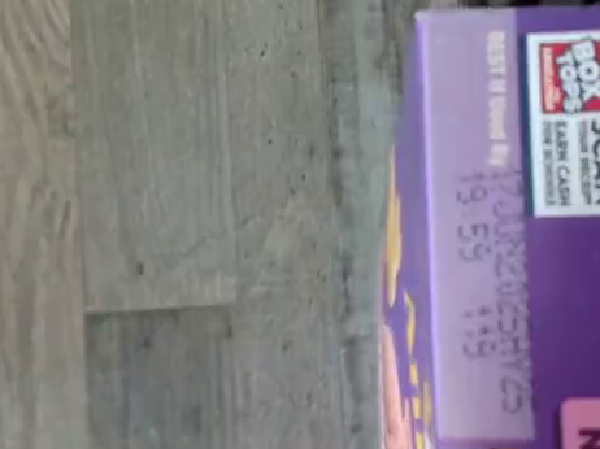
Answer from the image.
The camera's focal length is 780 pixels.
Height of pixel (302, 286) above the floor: 0 millimetres
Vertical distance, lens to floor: 449 millimetres
